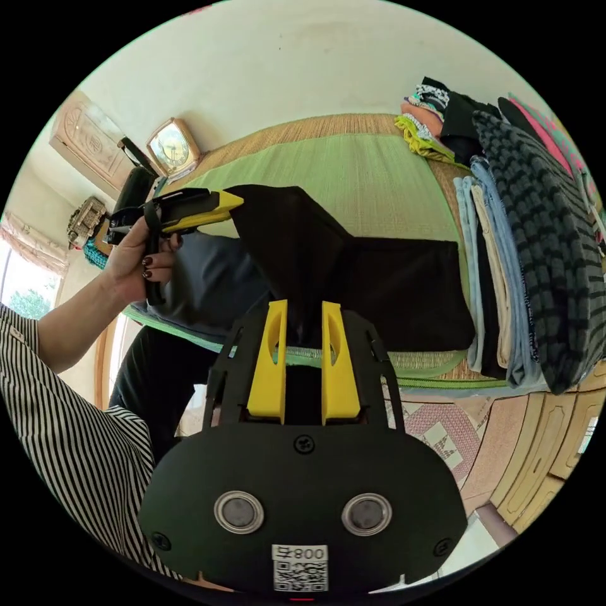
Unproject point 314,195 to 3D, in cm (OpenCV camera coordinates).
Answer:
(2.2, -25.2, 34.7)

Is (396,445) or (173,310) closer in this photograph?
(396,445)

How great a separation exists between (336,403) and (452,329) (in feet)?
0.83

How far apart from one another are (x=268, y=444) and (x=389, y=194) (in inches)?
16.52

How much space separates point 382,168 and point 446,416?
1.07 metres

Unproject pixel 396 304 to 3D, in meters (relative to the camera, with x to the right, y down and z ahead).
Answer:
(0.135, -0.007, 0.240)

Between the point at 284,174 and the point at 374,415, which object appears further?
the point at 284,174

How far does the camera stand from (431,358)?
216 millimetres

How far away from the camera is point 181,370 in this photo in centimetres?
41.5

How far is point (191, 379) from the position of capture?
1.484 feet

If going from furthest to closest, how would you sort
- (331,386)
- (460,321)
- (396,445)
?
(460,321) > (331,386) > (396,445)

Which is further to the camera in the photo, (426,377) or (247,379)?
(426,377)

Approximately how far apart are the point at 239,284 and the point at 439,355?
0.36 metres

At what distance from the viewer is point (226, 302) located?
0.33 metres

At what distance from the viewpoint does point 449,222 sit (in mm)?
246

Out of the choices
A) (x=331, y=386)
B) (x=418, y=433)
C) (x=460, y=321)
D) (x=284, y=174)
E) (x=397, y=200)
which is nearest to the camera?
(x=331, y=386)

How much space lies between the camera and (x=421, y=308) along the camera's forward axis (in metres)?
0.23

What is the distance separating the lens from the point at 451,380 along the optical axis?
0.661 ft

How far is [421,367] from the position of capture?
0.22m

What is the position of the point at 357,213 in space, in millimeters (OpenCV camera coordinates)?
(102, -185, 306)

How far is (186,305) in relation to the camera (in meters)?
0.35

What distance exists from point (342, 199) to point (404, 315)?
26.1cm

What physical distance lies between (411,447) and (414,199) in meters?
0.40
